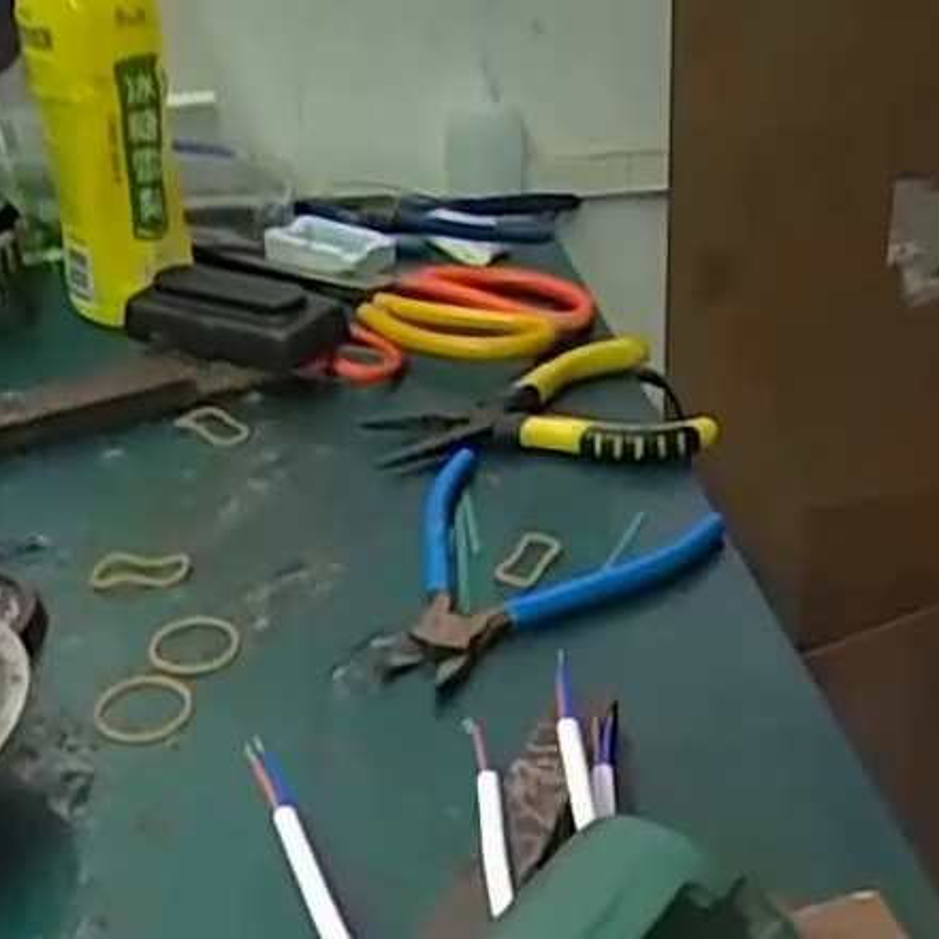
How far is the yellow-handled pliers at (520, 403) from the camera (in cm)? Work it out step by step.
Edges: (362, 426), (716, 419)
Physical size parallel to the image plane ≈ 15.9 cm
Size in pixels = √((716 - 362)² + (426 - 419)²) = 354 px
Focal length ≈ 1340 px
Depth = focal length · physical size / size in pixels = 1340 · 15.9 / 354 = 60.2 cm
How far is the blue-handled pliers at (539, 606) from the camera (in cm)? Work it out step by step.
Edges: (435, 478), (719, 550)
Physical size parallel to the image plane ≈ 11.1 cm
Size in pixels = √((719 - 435)² + (550 - 478)²) = 293 px
Depth = focal length · physical size / size in pixels = 1340 · 11.1 / 293 = 50.8 cm
